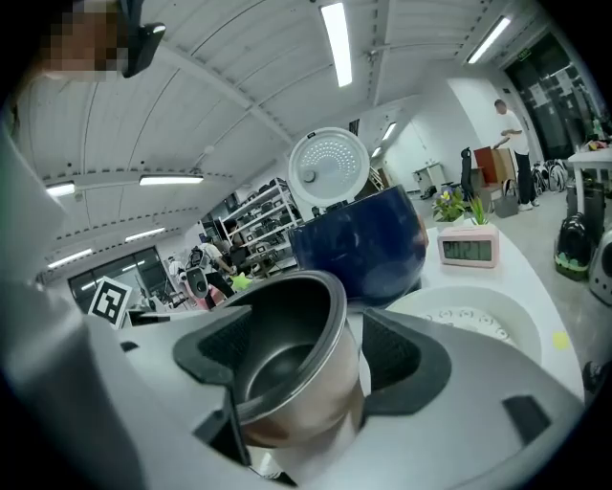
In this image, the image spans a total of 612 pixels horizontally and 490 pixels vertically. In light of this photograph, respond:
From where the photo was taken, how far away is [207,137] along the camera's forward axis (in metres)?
1.739

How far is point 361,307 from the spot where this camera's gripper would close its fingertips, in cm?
16.9

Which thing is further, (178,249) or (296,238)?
(178,249)

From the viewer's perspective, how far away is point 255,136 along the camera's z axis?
7.638 feet

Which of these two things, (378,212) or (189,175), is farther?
(189,175)

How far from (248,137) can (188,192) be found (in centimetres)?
210.3

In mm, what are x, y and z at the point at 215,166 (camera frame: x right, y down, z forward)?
(-1940, -1581, 2597)

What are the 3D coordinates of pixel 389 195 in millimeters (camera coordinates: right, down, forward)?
(124, -66, 193)

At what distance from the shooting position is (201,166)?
232.2 cm

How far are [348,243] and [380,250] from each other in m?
0.047

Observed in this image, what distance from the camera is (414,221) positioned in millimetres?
207

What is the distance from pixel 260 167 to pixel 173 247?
4647 mm

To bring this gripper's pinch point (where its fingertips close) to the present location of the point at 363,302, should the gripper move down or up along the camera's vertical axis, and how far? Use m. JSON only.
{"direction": "down", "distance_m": 0.049}

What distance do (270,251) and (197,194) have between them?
2.580 metres

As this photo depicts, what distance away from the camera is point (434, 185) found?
8.804 feet

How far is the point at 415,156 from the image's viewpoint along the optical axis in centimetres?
323.9

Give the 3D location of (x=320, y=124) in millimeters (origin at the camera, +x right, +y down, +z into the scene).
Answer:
(313, -2476, 2619)

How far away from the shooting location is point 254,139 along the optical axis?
2.402 m

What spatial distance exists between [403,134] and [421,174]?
144.0 centimetres

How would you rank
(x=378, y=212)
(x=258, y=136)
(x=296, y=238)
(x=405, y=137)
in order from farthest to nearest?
(x=405, y=137)
(x=258, y=136)
(x=296, y=238)
(x=378, y=212)

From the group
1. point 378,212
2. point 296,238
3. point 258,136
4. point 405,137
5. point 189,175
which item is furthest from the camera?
point 405,137

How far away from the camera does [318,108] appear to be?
2161mm

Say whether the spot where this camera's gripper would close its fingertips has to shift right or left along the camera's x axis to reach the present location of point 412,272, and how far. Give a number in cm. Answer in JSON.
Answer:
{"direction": "right", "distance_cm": 17.9}

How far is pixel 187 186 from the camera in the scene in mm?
2656

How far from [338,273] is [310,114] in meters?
3.230

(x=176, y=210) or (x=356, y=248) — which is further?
(x=176, y=210)

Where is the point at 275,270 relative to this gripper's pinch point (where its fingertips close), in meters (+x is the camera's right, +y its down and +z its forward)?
(-0.689, 0.646, 3.117)
